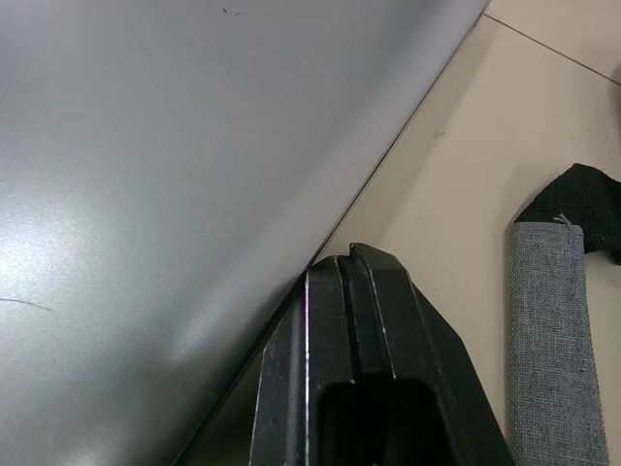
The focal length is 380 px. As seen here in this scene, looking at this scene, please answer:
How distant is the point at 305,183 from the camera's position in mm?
98

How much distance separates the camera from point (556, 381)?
0.303ft

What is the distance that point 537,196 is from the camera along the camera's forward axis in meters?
0.132

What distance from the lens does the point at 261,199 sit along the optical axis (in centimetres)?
9.3

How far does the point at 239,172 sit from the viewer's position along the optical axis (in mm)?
97

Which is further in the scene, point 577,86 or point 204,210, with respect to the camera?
point 577,86

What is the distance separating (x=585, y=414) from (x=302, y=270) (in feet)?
0.243

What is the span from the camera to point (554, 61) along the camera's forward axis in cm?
19.2

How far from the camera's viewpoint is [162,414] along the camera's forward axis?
6.7 cm

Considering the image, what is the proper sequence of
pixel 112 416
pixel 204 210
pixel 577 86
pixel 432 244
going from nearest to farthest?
1. pixel 112 416
2. pixel 204 210
3. pixel 432 244
4. pixel 577 86

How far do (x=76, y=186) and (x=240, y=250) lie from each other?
1.60 inches

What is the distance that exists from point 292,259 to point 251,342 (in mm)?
20

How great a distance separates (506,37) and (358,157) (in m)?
0.142

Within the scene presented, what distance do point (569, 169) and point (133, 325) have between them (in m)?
0.151

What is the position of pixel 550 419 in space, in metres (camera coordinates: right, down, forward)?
(0.056, 0.045, 0.088)

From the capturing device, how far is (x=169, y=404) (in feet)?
0.223

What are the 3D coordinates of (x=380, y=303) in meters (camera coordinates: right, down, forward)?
(0.012, 0.013, 0.066)

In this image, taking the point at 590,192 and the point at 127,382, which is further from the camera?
the point at 590,192

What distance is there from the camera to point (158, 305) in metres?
0.076

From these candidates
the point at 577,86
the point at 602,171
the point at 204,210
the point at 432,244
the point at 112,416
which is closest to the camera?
the point at 112,416

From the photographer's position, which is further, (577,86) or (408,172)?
(577,86)

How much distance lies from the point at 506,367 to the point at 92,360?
0.096 m

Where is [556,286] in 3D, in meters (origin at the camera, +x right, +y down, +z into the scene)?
(0.069, 0.016, 0.106)
